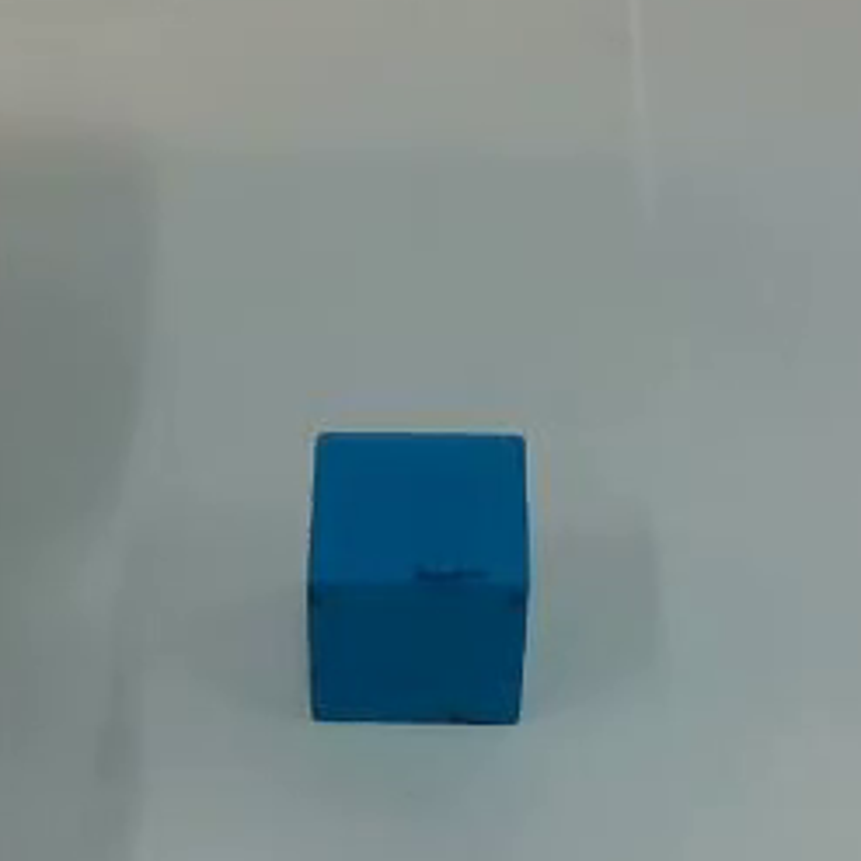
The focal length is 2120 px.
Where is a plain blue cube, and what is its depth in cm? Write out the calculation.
Position in the image: (413, 514)
Opposite edges: (418, 437), (418, 719)
Apparent size = 719 − 437 = 282 px
Physical size ≈ 6.5 cm
Depth = focal length × physical size / apparent size = 2120 × 6.5 / 282 = 48.9 cm
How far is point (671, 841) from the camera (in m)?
0.476
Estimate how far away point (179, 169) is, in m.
0.640
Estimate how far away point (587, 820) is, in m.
0.480
